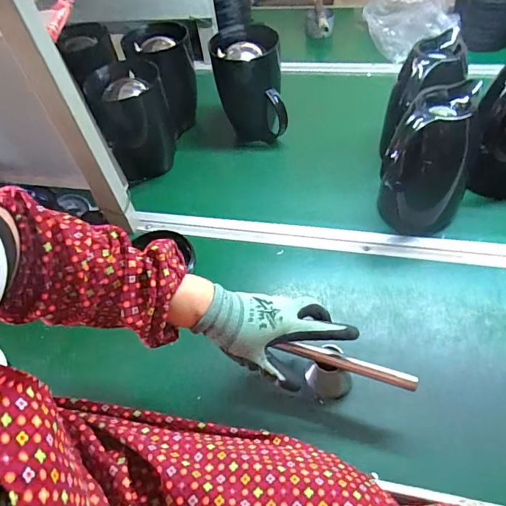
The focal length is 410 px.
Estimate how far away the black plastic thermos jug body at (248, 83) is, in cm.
80.6
